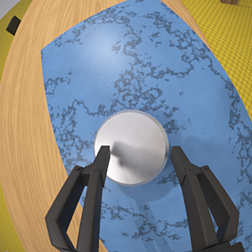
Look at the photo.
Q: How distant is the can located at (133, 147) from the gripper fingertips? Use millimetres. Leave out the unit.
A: 11
